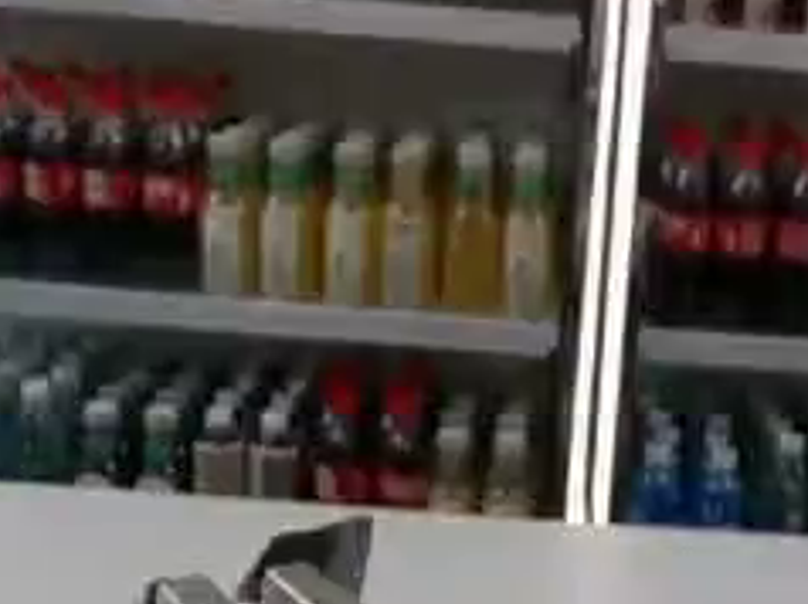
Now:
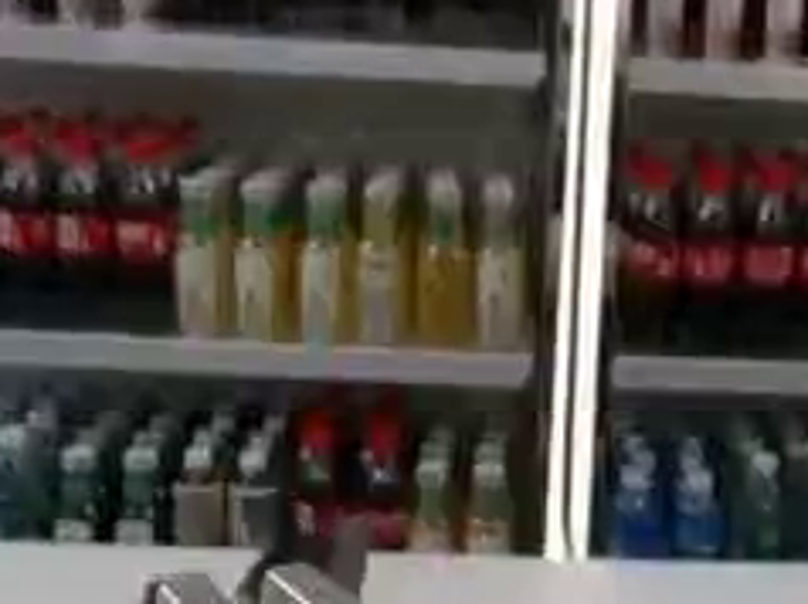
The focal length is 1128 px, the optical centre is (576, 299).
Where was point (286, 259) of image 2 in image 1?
[313, 220]
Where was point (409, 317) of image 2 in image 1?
[434, 281]
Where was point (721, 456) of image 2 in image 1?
[747, 434]
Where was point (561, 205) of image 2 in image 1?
[593, 173]
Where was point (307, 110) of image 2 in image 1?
[338, 70]
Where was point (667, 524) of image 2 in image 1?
[689, 499]
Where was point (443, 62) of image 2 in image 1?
[476, 23]
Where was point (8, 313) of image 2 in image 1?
[34, 265]
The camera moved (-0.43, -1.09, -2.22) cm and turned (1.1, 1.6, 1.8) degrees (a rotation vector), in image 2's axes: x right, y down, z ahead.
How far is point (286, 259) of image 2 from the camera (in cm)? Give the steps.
Same point in image 1: (313, 220)
Lens distortion: small
Corrected for the turn = (313, 220) rotated by (-1.1, -1.6, -1.8) degrees = (278, 250)
Disparity in y = 250 − 259 = -9 px, too small to triangulate
Estimated depth ≈ 135.9 cm
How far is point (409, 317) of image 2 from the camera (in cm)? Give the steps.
Same point in image 1: (434, 281)
Lens distortion: small
Corrected for the turn = (434, 281) rotated by (-1.1, -1.6, -1.8) degrees = (402, 308)
Disparity in y = 308 − 317 = -9 px, too small to triangulate
Estimated depth ≈ 138.0 cm
